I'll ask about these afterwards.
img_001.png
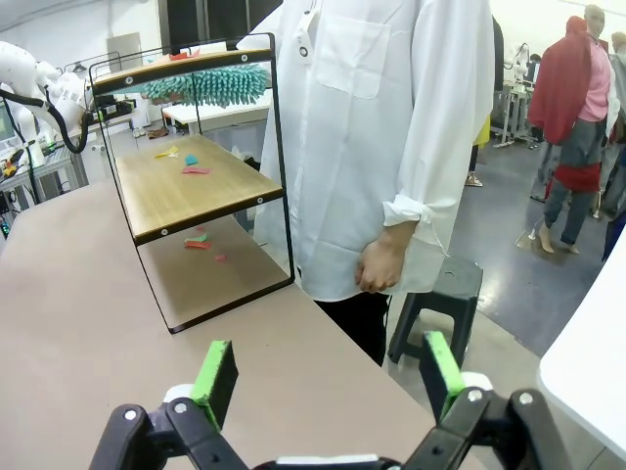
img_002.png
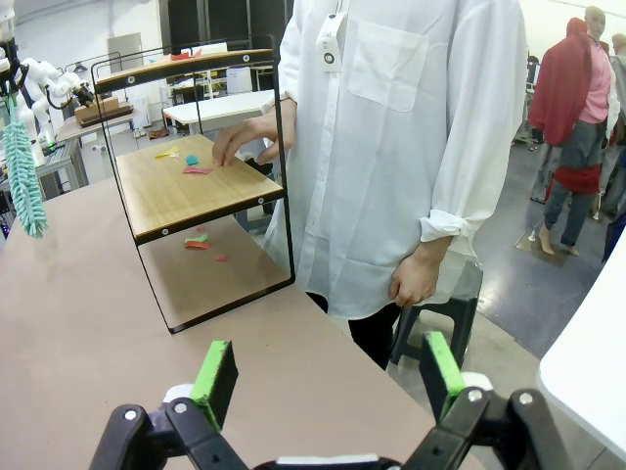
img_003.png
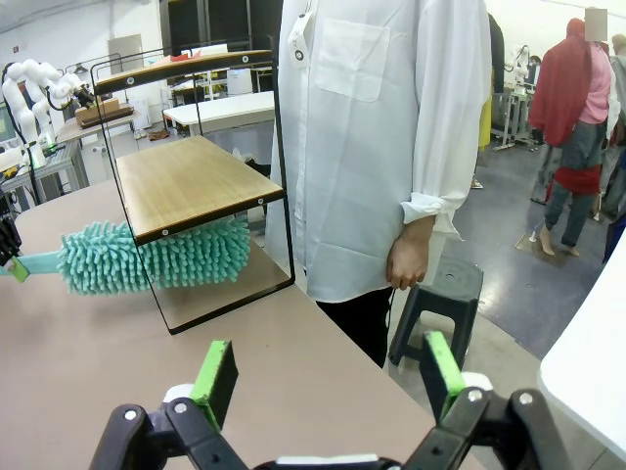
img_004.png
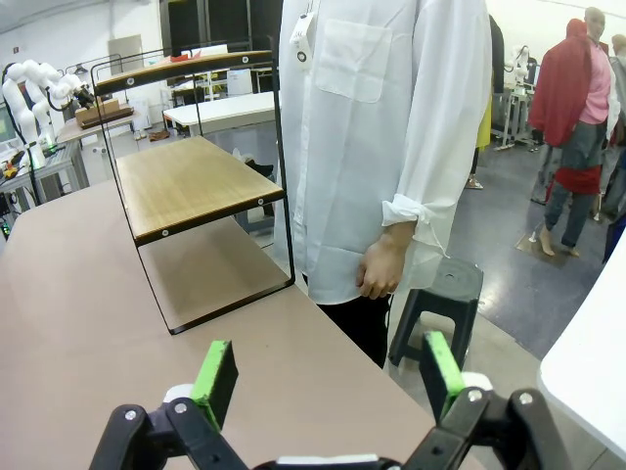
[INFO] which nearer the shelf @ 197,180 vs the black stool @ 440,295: the shelf
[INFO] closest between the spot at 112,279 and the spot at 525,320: the spot at 112,279
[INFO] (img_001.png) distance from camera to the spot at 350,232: 0.6 m
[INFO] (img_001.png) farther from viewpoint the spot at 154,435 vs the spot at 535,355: the spot at 535,355
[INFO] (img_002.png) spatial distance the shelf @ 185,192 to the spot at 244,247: 0.2 m
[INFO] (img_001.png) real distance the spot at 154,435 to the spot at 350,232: 0.6 m
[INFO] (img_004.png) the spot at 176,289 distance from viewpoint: 0.6 m
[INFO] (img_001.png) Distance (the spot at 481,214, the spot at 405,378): 1.6 m
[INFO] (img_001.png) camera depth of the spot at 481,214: 2.4 m
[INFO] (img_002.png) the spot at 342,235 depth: 0.6 m
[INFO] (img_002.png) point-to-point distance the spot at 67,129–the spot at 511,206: 3.4 m
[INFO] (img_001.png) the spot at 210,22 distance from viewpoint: 6.0 m
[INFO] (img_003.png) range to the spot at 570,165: 1.7 m
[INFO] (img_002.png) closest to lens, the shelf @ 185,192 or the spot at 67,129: the shelf @ 185,192
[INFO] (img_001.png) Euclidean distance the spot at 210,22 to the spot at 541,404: 7.8 m
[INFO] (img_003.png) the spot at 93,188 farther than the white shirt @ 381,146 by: 0.4 m
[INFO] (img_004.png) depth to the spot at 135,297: 0.5 m
